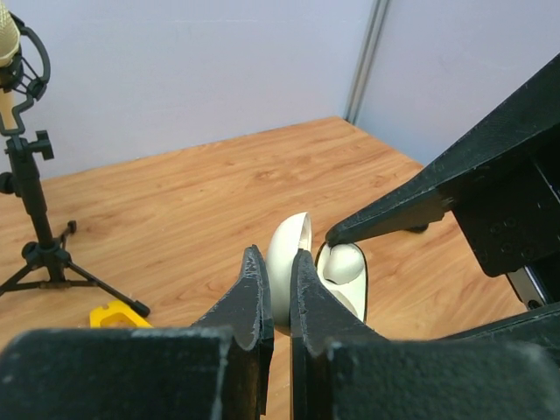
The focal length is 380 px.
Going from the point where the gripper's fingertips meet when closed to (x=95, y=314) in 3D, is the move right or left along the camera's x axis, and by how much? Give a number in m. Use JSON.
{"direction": "left", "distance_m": 0.204}

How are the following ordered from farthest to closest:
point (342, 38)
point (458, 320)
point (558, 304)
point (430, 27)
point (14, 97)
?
point (342, 38)
point (430, 27)
point (458, 320)
point (14, 97)
point (558, 304)

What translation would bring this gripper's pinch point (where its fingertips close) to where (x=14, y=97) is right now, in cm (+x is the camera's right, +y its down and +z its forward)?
(-24.2, -12.1, 19.5)

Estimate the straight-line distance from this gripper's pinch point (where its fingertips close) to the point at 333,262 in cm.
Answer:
2.1

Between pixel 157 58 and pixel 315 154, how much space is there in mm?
364

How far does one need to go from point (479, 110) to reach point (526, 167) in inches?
28.94

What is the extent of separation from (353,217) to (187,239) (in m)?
0.435

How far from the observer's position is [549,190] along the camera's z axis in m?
0.147

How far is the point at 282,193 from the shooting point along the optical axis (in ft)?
2.237

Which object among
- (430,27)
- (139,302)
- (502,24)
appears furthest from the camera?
(430,27)

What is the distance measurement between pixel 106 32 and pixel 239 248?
1.221ft

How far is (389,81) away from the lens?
0.926 m

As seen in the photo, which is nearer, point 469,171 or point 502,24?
point 469,171

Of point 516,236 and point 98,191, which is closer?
point 516,236

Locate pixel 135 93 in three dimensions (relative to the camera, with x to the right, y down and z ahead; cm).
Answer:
(-24.1, -19.5, 63.5)

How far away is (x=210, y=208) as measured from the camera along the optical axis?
2.026 ft

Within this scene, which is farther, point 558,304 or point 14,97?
point 14,97

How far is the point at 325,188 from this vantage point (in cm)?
71.8

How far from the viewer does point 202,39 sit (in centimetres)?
65.7

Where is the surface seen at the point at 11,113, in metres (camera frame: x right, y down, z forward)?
(-0.240, -0.086, 0.340)

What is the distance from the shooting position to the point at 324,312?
0.086m

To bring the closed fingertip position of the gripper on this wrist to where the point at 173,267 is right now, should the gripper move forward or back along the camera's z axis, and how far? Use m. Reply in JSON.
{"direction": "forward", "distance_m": 0.357}

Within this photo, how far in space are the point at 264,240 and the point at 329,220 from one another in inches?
4.99

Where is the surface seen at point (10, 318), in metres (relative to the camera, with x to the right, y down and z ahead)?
(-0.294, 0.119, 0.412)

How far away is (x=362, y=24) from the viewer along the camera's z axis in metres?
0.888

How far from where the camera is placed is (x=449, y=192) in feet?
0.490

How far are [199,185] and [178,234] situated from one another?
13.3cm
